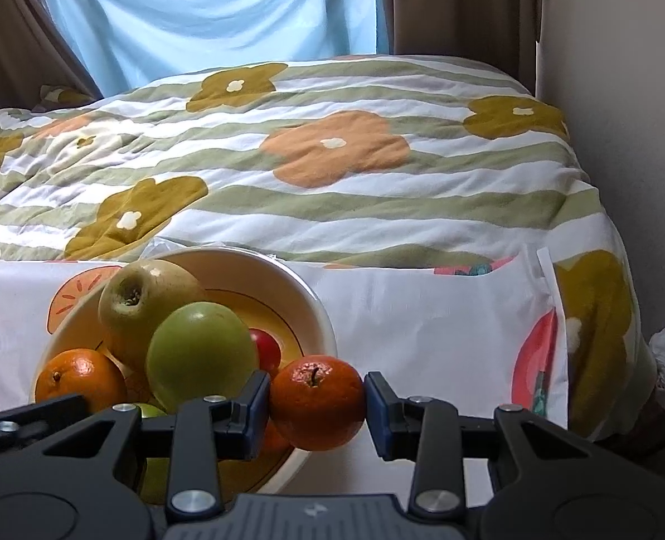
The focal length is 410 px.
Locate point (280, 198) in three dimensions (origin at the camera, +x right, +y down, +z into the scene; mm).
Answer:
(-85, -117, 671)

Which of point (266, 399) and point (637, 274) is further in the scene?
point (637, 274)

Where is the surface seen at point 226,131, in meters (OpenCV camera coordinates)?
(-0.234, -0.309, 0.870)

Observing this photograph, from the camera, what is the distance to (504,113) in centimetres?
79.4

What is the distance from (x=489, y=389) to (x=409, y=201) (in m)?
0.454

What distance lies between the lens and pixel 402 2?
1075 mm

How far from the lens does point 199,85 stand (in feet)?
3.581

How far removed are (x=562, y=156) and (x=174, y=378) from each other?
701 millimetres

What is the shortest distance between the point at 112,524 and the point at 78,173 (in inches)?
41.48

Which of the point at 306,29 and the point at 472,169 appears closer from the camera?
the point at 472,169

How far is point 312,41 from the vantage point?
133.6 cm

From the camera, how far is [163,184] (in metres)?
0.747

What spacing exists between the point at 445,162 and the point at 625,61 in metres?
0.485

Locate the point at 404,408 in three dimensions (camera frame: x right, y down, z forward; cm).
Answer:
(1.9, 3.6, 10.2)

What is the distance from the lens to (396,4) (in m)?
1.088

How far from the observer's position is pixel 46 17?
1122 millimetres

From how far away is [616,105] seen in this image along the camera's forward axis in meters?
0.696

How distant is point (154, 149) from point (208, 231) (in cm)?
42.4

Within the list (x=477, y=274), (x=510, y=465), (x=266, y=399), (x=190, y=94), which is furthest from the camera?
(x=190, y=94)

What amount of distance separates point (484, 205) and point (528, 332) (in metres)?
0.414

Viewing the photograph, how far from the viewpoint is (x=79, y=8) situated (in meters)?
1.178

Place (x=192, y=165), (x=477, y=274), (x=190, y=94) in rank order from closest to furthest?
(x=477, y=274) < (x=192, y=165) < (x=190, y=94)

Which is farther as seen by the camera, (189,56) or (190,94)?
(189,56)
